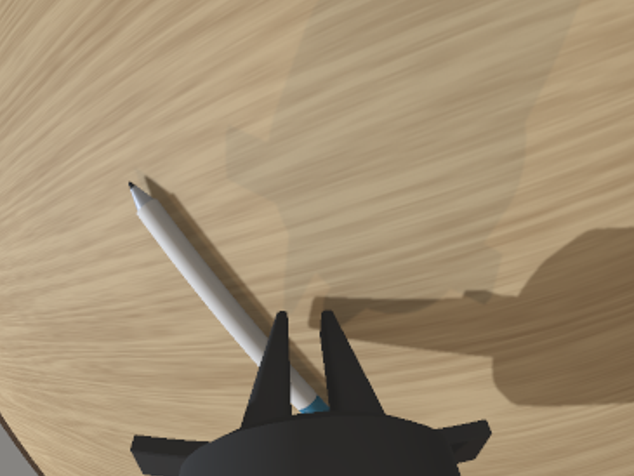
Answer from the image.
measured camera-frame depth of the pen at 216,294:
0.152 metres
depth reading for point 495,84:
0.102 metres
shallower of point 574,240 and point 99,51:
point 574,240
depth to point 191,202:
0.151 metres
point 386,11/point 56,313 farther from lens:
point 56,313
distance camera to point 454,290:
0.130 metres
